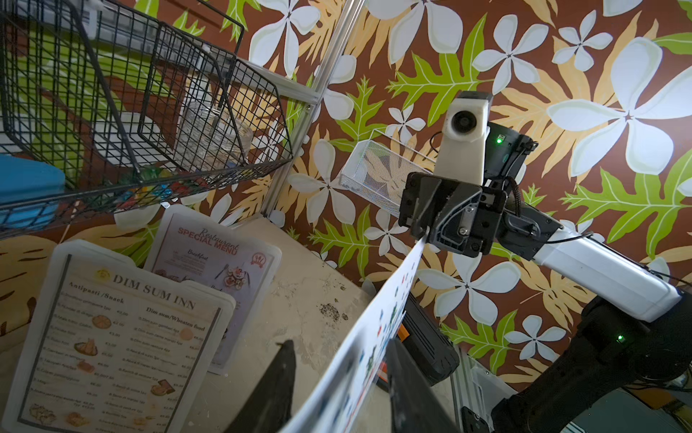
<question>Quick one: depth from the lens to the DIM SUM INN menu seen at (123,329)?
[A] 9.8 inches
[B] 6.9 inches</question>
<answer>[A]</answer>
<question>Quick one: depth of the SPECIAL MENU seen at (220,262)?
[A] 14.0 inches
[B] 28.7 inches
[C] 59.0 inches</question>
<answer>[A]</answer>
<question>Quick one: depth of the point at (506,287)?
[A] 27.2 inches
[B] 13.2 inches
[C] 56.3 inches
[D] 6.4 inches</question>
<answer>[A]</answer>
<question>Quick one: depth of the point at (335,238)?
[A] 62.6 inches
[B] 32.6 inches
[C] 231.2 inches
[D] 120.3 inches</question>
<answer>[B]</answer>
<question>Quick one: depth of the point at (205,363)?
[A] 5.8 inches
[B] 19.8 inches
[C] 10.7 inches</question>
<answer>[C]</answer>
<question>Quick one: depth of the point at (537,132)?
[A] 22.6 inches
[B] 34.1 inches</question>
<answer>[A]</answer>
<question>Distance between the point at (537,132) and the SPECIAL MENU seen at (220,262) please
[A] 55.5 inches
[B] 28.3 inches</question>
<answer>[B]</answer>
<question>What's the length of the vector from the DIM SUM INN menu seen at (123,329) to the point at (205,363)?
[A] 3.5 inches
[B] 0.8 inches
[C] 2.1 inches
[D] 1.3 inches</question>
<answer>[A]</answer>
